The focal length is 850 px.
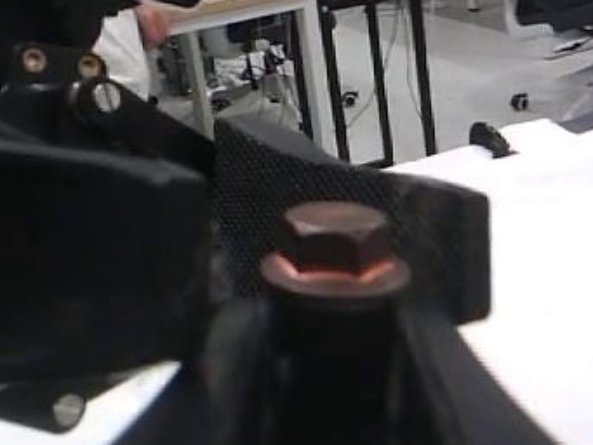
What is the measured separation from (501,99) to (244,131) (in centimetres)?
297.9

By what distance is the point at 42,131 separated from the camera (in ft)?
0.60

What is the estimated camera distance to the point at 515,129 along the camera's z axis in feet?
2.67

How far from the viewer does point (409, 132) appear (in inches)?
105.89

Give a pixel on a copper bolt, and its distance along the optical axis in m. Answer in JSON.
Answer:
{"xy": [333, 242], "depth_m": 0.109}

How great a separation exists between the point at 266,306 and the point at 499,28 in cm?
412.0

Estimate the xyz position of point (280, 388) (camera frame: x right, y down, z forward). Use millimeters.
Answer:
(-2, 21, 110)

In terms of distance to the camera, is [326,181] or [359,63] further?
[359,63]

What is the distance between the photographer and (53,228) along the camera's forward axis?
124mm

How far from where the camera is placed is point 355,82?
322.8 cm

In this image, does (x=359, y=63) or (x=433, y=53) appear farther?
(x=433, y=53)

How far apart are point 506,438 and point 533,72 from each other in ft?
11.12

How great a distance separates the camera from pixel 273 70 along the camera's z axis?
119.24 inches

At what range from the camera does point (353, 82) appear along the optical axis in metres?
3.23

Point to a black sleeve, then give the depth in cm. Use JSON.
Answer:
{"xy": [329, 412], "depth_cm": 10.9}

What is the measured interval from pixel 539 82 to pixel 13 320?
3.23 m

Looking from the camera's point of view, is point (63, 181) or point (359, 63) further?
point (359, 63)

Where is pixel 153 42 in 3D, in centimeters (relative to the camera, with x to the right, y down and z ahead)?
(-26.8, -33.7, 157.7)

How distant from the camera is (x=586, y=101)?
2.82 m
